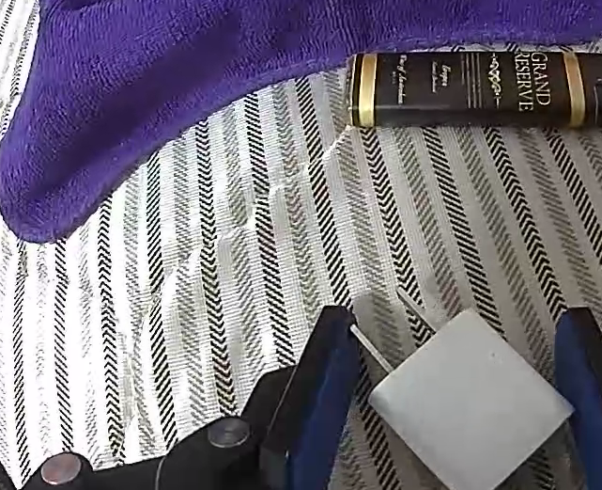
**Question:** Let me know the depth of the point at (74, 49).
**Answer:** 14 cm.

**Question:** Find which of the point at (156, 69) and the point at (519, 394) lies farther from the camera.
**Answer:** The point at (156, 69).

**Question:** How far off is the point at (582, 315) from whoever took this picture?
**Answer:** 10 cm.

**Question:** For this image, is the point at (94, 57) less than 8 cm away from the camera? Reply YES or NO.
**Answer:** NO.

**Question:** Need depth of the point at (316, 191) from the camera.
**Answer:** 15 cm.

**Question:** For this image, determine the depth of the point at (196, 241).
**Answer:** 15 cm.

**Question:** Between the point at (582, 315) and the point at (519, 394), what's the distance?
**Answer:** 2 cm.

